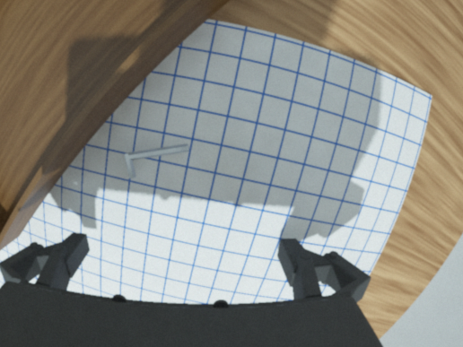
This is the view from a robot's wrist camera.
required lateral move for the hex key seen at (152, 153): left
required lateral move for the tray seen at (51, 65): left
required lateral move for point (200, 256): right
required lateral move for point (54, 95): left
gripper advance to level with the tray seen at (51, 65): 1.4 cm
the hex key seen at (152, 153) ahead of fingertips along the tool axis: 0.7 cm
